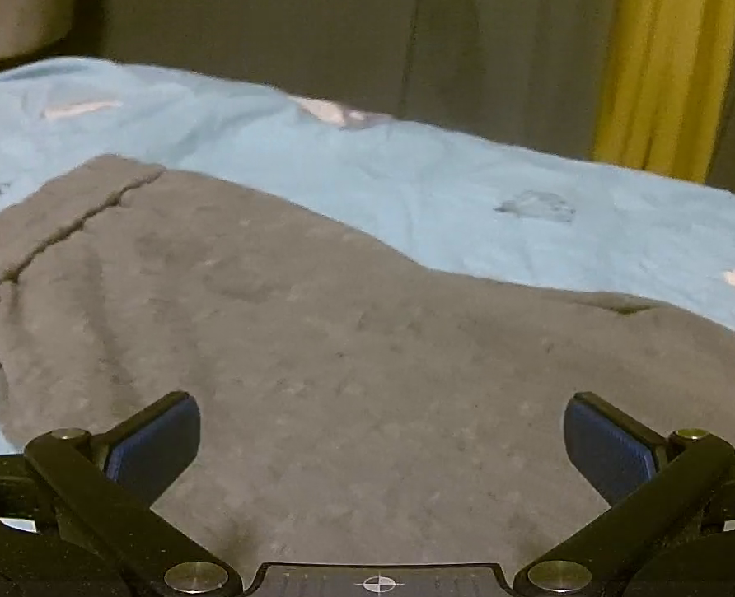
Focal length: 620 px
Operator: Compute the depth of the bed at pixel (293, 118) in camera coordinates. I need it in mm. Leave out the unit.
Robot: 545
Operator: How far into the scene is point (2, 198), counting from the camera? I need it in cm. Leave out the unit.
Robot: 37.7
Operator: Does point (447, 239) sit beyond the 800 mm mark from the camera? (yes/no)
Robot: no
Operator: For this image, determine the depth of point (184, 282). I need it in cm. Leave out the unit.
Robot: 27.9
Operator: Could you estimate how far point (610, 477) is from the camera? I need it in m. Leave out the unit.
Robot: 0.111
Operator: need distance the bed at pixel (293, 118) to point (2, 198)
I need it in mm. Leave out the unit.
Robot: 273
